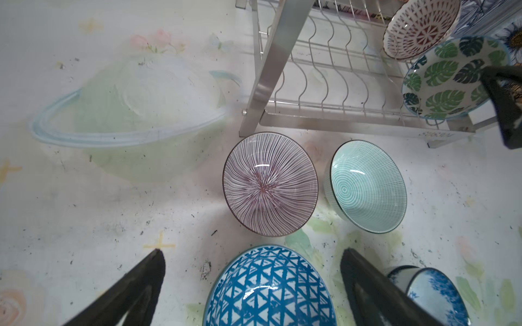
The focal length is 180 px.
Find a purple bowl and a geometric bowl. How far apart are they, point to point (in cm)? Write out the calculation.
Purple bowl: at (270, 183), depth ≈ 25.5 cm
Geometric bowl: at (268, 291), depth ≈ 20.8 cm
Offset in the image plane ≈ 10.8 cm
Depth offset = 25.5 - 20.8 = 4.7 cm
Distance = sqrt(offset in the image plane^2 + depth offset^2) = sqrt(10.8^2 + 4.7^2) = 11.8 cm
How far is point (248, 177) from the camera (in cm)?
24.9
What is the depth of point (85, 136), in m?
0.232
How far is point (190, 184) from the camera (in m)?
0.243
